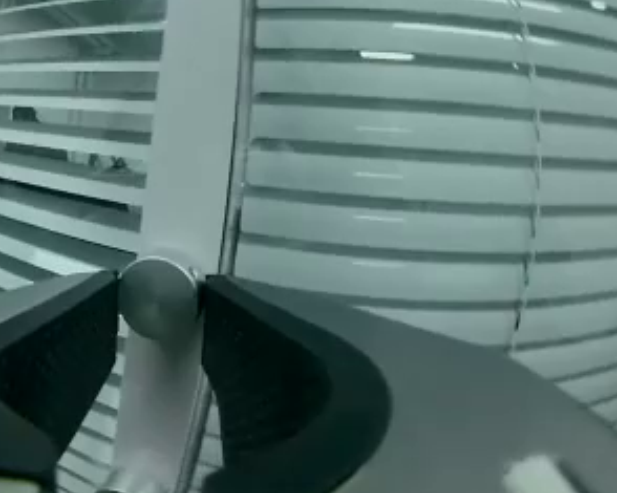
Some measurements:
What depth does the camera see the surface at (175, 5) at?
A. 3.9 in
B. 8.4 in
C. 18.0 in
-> A
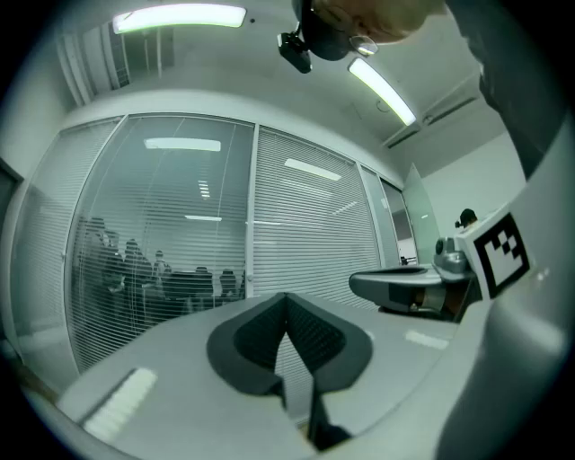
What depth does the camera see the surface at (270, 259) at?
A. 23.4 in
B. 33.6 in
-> A
